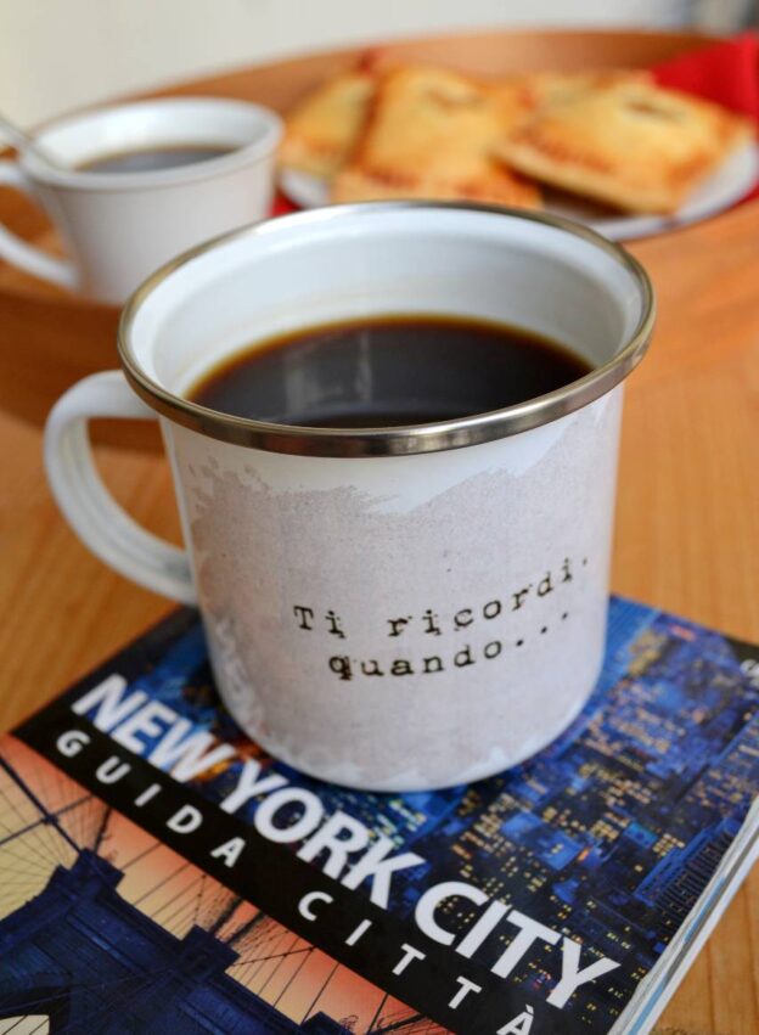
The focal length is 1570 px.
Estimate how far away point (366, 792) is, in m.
0.28
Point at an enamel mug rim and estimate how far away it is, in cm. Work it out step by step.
Location: (395, 434)
Edges: (122, 365), (647, 339)
Size in the image = sqrt((647 - 122)**2 + (365 - 339)**2) = 526 px
Real size ~ 8.0 cm
Depth = focal length * real size / size in the image = 1570 * 8.0 / 526 = 23.9 cm
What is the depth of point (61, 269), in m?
0.42
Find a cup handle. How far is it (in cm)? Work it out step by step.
Location: (94, 494)
Edges: (67, 392), (172, 598)
Size in the image = sqrt((172 - 67)**2 + (598 - 392)**2) = 231 px
Real size ~ 4.3 cm
Depth = focal length * real size / size in the image = 1570 * 4.3 / 231 = 29.2 cm
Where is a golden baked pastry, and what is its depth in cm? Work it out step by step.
Location: (624, 144)
Edges: (500, 144), (748, 136)
Size in the image = sqrt((748 - 500)**2 + (144 - 136)**2) = 248 px
Real size ~ 7.2 cm
Depth = focal length * real size / size in the image = 1570 * 7.2 / 248 = 45.6 cm
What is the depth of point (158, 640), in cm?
31.6
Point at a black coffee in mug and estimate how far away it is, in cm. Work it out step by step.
Location: (389, 373)
Edges: (192, 388), (583, 359)
Size in the image = sqrt((583 - 192)**2 + (388 - 359)**2) = 392 px
Real size ~ 7.4 cm
Depth = focal length * real size / size in the image = 1570 * 7.4 / 392 = 29.6 cm
